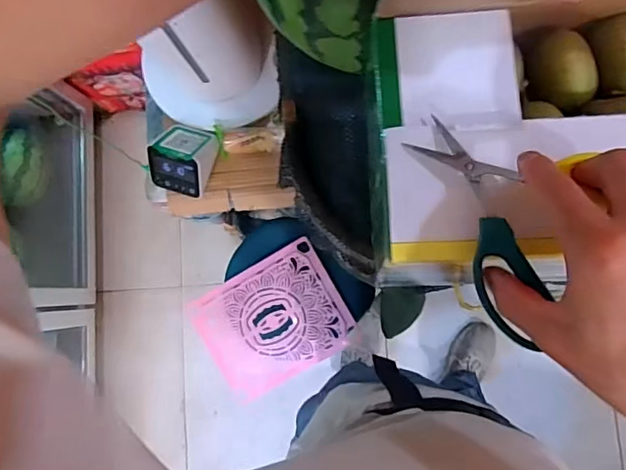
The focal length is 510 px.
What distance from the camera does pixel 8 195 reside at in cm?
127.8

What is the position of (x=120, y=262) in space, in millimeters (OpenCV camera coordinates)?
(-628, 90, 1652)

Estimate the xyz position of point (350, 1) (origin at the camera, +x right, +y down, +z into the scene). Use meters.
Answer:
(0.027, -0.165, 0.357)

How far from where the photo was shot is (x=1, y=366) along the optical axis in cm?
14.3

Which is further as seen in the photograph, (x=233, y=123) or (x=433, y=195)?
(x=233, y=123)

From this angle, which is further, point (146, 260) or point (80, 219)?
point (146, 260)

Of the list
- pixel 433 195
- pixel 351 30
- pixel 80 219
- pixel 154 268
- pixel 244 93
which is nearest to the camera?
pixel 433 195

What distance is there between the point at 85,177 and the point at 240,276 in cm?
70.7

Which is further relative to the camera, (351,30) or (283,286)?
(283,286)

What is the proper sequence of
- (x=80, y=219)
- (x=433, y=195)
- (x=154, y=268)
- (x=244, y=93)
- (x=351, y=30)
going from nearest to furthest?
(x=433, y=195) → (x=351, y=30) → (x=244, y=93) → (x=80, y=219) → (x=154, y=268)

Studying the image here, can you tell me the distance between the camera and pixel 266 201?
0.913 metres

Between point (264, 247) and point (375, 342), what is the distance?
21.69 inches

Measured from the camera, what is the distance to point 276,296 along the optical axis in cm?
104.8

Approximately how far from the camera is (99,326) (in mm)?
1629

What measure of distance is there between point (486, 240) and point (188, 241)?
1383mm

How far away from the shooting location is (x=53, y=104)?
1.451 meters

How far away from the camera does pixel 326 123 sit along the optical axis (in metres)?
0.556

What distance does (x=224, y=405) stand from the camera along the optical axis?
61.23 inches

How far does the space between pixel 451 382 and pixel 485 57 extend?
1.110 metres

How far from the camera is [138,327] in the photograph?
1.620 meters

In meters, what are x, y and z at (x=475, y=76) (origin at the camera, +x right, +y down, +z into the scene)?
(0.107, -0.105, 0.334)

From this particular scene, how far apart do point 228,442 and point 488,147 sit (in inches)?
56.70

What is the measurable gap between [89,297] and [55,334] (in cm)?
20.8
